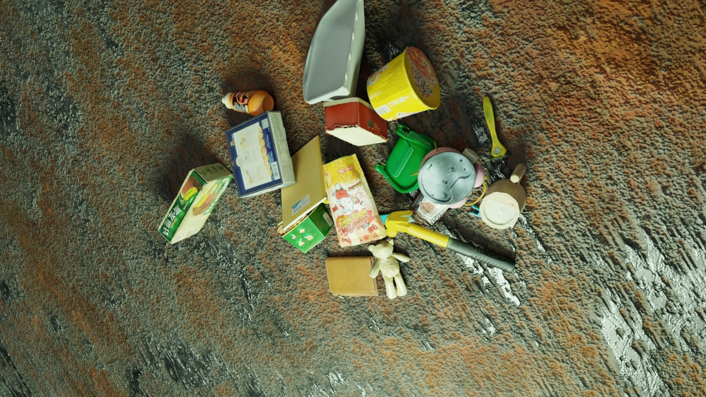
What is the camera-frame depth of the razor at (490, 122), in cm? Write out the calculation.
Opposite edges: (488, 96), (499, 157)
Actual size parallel to the image plane: about 13.0 cm
Size in the image = sqrt((499 - 488)^2 + (157 - 96)^2) = 62 px
Focal length: about 510 px
Distance = focal length * actual size / size in the image = 510 * 13.0 / 62 = 106.9 cm
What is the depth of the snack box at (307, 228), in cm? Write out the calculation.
Opposite edges: (284, 239), (324, 205)
Actual size parallel to the image plane: about 13.2 cm
Size in the image = sqrt((324 - 284)^2 + (239 - 205)^2) = 52 px
Distance = focal length * actual size / size in the image = 510 * 13.2 / 52 = 129.5 cm
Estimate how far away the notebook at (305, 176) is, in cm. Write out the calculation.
Opposite edges: (318, 135), (284, 228)
Actual size parallel to the image plane: about 23.7 cm
Size in the image = sqrt((318 - 284)^2 + (228 - 135)^2) = 99 px
Distance = focal length * actual size / size in the image = 510 * 23.7 / 99 = 122.1 cm
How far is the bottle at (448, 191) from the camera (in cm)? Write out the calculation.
Opposite edges: (434, 149), (433, 224)
Actual size parallel to the image plane: about 16.7 cm
Size in the image = sqrt((434 - 433)^2 + (224 - 149)^2) = 75 px
Distance = focal length * actual size / size in the image = 510 * 16.7 / 75 = 113.6 cm
